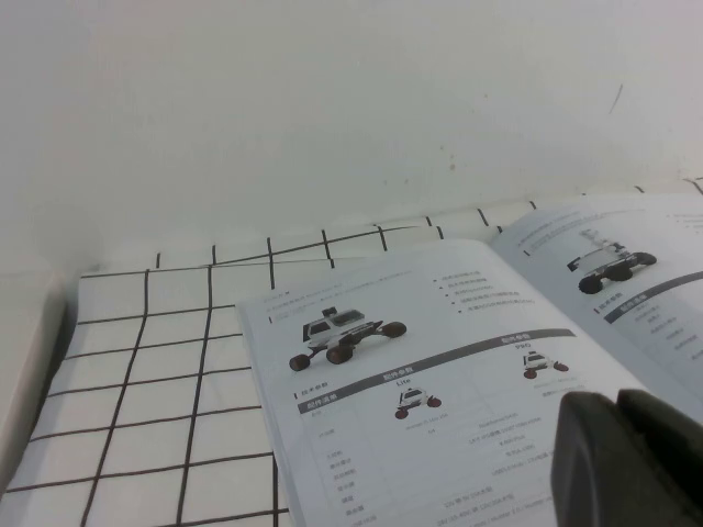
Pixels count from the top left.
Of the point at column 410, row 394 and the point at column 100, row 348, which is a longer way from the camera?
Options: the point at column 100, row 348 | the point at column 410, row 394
the point at column 100, row 348
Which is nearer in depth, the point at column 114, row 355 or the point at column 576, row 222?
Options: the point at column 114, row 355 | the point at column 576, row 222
the point at column 114, row 355
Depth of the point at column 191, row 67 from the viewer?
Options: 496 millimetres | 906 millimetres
496 millimetres
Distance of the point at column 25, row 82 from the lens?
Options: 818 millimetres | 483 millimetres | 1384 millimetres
483 millimetres
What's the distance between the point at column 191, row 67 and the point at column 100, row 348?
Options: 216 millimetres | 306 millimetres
216 millimetres
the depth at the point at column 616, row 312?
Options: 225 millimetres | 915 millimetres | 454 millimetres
454 millimetres
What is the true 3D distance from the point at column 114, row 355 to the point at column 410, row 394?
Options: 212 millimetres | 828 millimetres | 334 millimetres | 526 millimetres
212 millimetres
